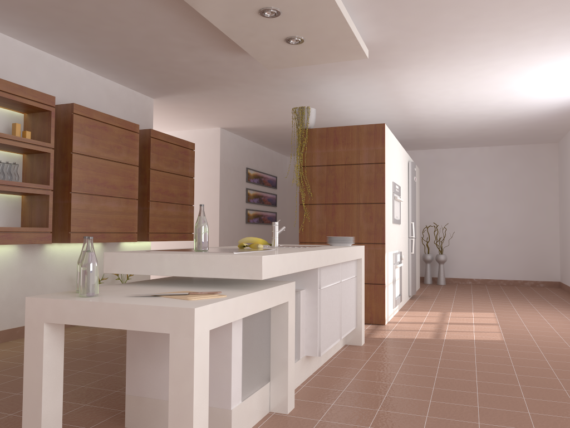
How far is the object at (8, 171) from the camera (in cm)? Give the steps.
Edge pixels: (7, 161), (8, 180)
True size ≈ 14.5 cm
Apparent size = √((8 - 7)² + (180 - 161)²) = 19 px
Focal length ≈ 490 px
Distance from the camera = focal length · true size / apparent size = 490 · 14.5 / 19 = 373.9 cm
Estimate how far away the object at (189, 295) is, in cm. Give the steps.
Edge pixels: (153, 295), (225, 295)
True size ≈ 28.5 cm
Apparent size = 225 - 153 = 72 px
Distance from the camera = focal length · true size / apparent size = 490 · 28.5 / 72 = 194.0 cm
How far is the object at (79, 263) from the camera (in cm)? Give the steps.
Edge pixels: (85, 236), (76, 291)
True size ≈ 23.1 cm
Apparent size = √((85 - 76)² + (291 - 236)²) = 56 px
Distance from the camera = focal length · true size / apparent size = 490 · 23.1 / 56 = 202.1 cm
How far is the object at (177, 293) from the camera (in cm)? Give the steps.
Edge pixels: (133, 295), (221, 292)
True size ≈ 34.4 cm
Apparent size = √((221 - 133)² + (295 - 292)²) = 88 px
Distance from the camera = focal length · true size / apparent size = 490 · 34.4 / 88 = 191.5 cm
